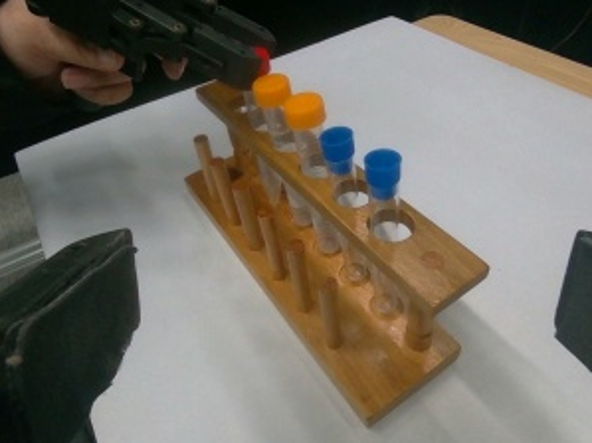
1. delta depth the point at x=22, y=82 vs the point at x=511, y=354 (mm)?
38mm.
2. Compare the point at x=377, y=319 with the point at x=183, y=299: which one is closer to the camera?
The point at x=377, y=319.
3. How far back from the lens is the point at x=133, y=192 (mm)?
379mm.
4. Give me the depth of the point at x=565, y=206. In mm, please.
322mm.
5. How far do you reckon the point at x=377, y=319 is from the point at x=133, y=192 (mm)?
243mm.
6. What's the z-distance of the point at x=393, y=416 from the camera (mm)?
228mm.
